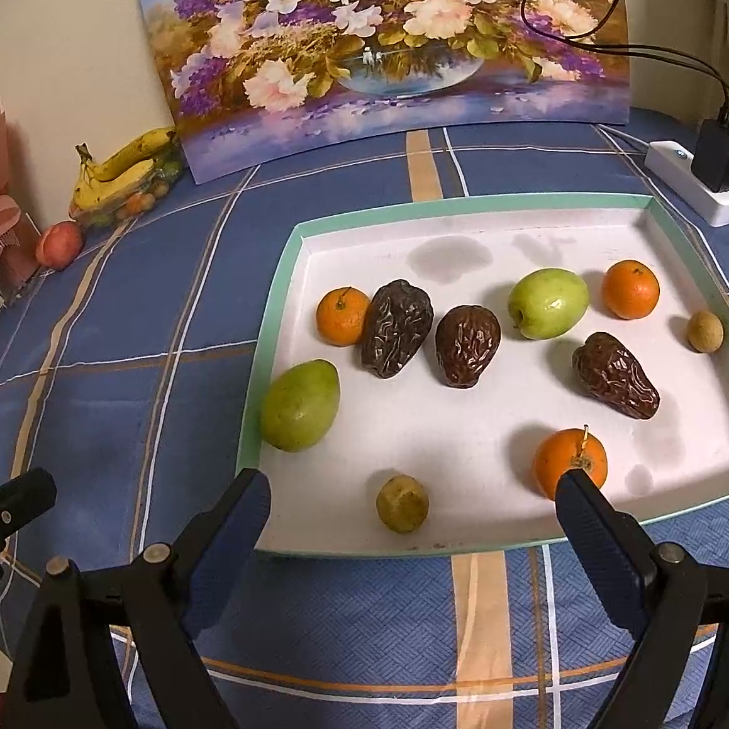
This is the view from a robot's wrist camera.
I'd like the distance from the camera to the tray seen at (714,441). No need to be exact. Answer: around 17cm
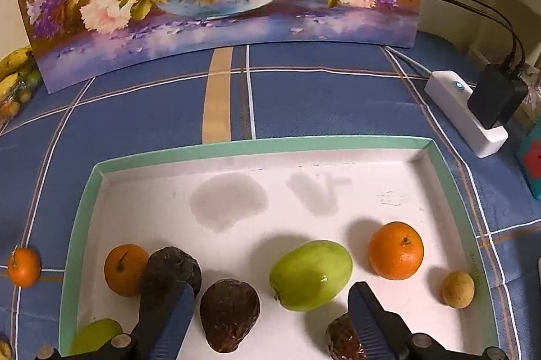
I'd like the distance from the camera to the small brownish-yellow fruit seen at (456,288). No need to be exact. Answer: around 15cm
